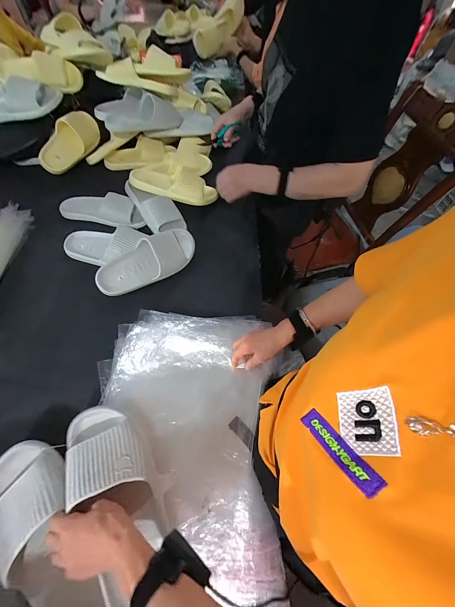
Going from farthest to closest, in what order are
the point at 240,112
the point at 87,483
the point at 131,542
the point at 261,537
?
the point at 240,112, the point at 261,537, the point at 87,483, the point at 131,542

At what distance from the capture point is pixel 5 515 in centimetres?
33.2

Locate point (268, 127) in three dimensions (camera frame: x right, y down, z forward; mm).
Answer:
(107, -459, 643)

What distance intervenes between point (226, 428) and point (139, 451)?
16.2 centimetres

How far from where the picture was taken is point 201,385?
0.498 m

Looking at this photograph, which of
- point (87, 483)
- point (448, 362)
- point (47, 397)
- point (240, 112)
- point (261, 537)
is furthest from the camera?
point (240, 112)

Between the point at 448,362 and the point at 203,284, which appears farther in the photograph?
the point at 203,284

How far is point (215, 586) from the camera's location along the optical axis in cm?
35.3

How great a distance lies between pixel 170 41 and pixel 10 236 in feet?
5.546

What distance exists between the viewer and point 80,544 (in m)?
0.289

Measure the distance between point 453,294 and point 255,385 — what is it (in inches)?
15.30

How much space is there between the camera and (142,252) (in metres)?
0.606

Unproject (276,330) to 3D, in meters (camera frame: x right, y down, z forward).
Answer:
(0.091, 0.052, 0.459)

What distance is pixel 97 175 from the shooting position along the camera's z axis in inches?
33.49

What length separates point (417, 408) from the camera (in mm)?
151

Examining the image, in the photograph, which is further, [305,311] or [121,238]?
[121,238]

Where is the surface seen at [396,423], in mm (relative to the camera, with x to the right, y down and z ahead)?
(108, 77, 156)

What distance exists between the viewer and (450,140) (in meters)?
0.877

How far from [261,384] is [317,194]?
1.494 ft

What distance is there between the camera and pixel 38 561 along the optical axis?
1.072 feet

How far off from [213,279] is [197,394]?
0.319 meters

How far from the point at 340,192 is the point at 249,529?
0.693 metres

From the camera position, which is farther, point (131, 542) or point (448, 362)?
point (131, 542)
